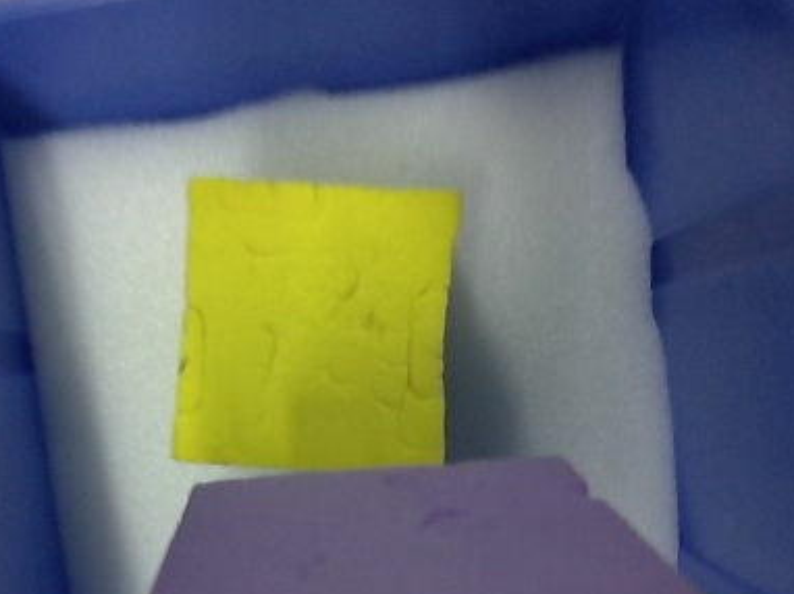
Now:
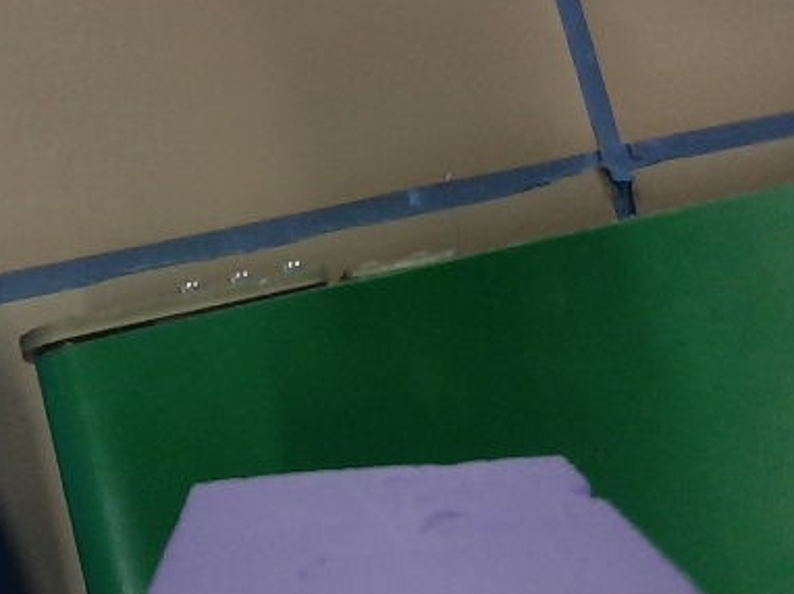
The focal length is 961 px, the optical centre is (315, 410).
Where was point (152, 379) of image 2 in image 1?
out of view
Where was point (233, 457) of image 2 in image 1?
out of view
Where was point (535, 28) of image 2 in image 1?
out of view
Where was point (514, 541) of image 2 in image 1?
moved
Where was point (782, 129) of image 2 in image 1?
out of view
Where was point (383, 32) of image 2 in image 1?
out of view
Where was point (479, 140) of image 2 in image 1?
out of view
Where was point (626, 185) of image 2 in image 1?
out of view
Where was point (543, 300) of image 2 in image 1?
out of view
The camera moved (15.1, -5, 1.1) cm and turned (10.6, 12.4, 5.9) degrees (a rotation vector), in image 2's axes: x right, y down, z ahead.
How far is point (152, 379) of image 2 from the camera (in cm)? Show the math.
In image 1: out of view, so can't triangulate
Depth: about 24.2 cm
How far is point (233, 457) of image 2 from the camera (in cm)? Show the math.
In image 1: out of view, so can't triangulate
Depth: about 24.2 cm
